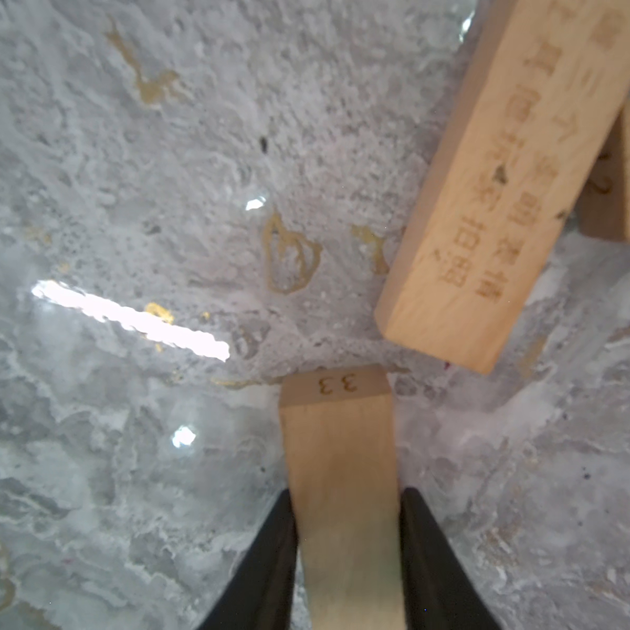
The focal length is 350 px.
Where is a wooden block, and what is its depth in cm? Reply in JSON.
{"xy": [336, 414], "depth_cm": 7.5}
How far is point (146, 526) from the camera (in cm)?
9.8
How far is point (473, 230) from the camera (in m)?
0.065
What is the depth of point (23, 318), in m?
0.080
